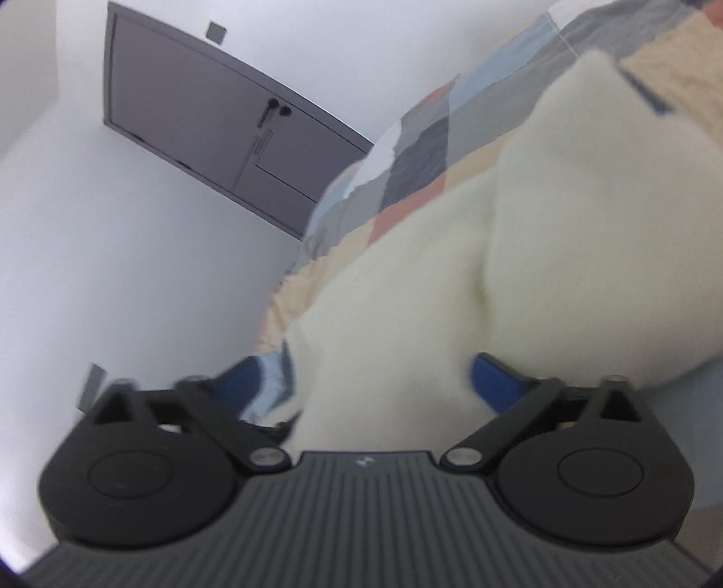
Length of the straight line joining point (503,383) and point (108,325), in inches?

They're about 76.8 in apart.

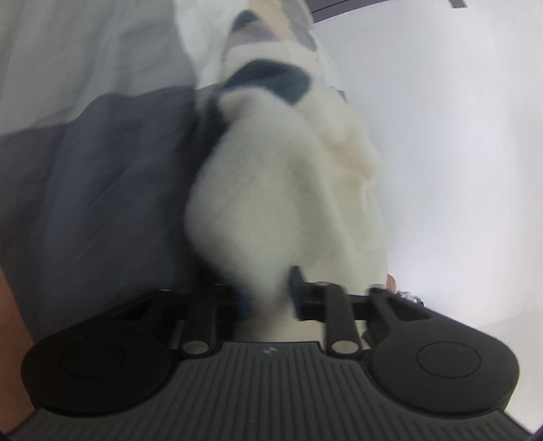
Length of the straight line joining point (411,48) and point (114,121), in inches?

They're about 52.3 in apart.

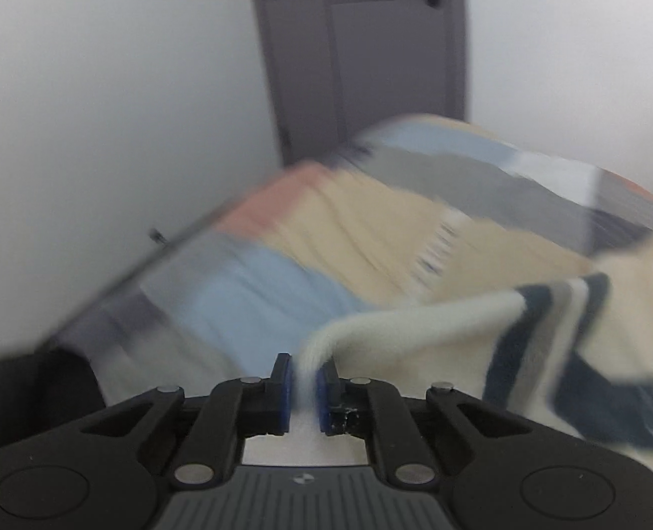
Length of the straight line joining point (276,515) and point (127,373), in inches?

They're about 14.6 in apart.

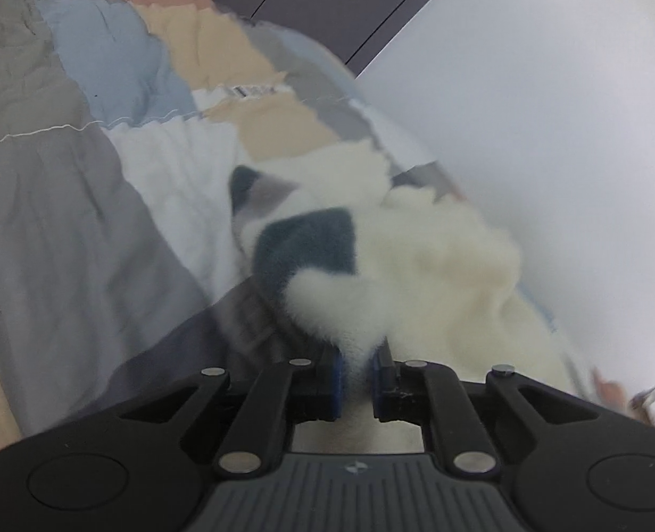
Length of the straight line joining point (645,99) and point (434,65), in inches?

They're about 28.7 in apart.

